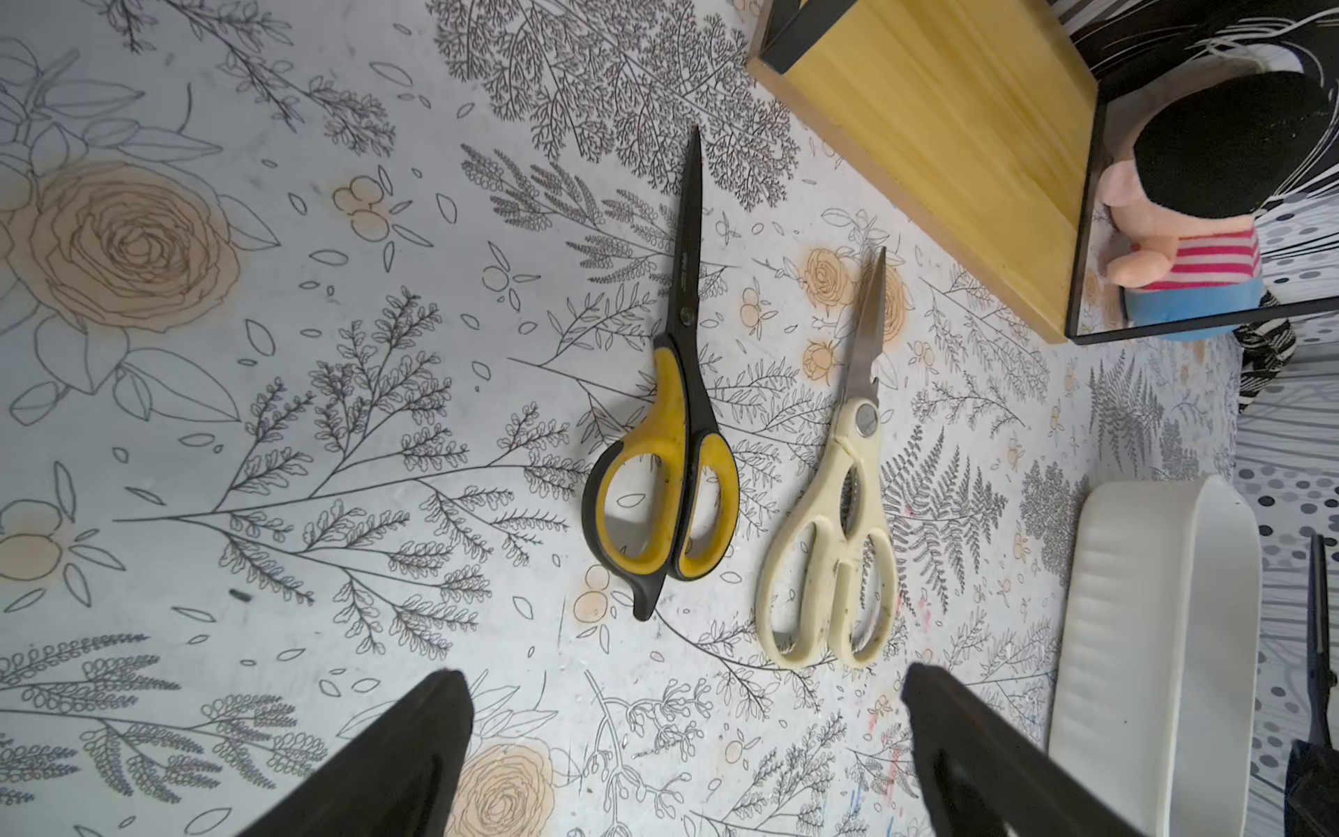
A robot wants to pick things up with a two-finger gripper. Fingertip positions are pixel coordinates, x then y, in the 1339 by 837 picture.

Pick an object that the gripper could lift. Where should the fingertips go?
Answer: [[548, 492], [729, 420]]

